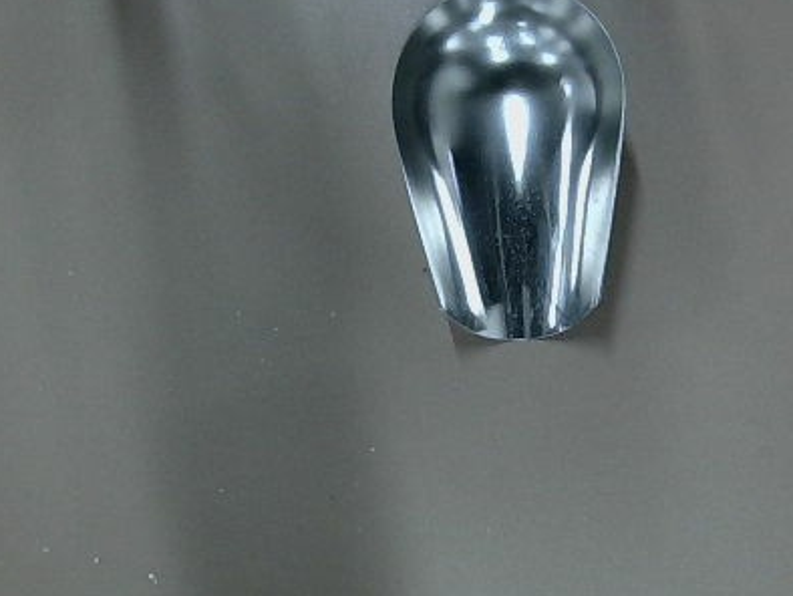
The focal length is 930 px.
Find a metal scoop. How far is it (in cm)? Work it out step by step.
Location: (510, 168)
Endpoints: (393, 91), (624, 91)
Size in the image = 624 - 393 = 231 px
Actual size ≈ 9.5 cm
Depth = focal length × actual size / size in the image = 930 × 9.5 / 231 = 38.2 cm
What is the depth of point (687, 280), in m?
0.408
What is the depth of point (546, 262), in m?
0.391
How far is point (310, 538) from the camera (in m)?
0.411
